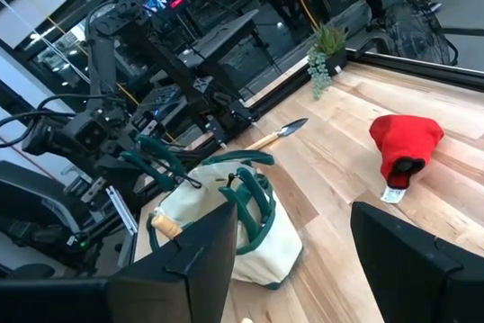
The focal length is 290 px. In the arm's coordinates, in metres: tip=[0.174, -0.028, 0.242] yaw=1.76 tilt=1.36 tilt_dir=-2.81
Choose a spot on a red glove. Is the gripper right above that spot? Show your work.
Red glove: at (407, 135)
Where the gripper would land: below the image
Error right in the image ≈ 0.078 m
Error up in the image ≈ 0.267 m
Image right, in the arm's axes = (cos(yaw), sin(yaw)) = (cos(1.76), sin(1.76)) = (-0.188, 0.982)
Image up, in the arm's axes = (-sin(yaw), cos(yaw)) = (-0.982, -0.188)
Move = error right × image right + error up × image up = 0.078 × (-0.188, 0.982) + 0.267 × (-0.982, -0.188) = (-0.277, 0.026) m
New position = tip + move = (0.174, -0.028) + (-0.277, 0.026) = (-0.103, -0.002) m
Distance to move = √((-0.277)² + 0.026²) = 0.278 m
Lined up (within 0.02 m)? 0.278 ≥ 0.02, so no
